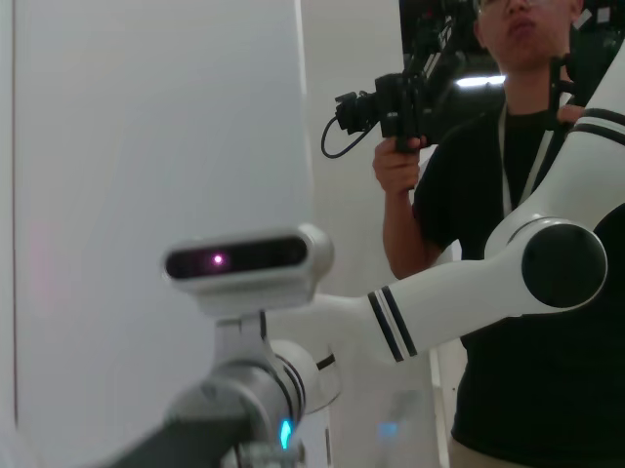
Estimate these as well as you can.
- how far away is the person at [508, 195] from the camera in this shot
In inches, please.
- about 38.4 inches
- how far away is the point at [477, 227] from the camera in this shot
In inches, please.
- about 39.7 inches
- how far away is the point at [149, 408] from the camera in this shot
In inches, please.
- about 29.2 inches
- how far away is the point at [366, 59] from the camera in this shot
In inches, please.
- about 70.7 inches
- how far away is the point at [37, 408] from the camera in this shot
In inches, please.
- about 29.1 inches
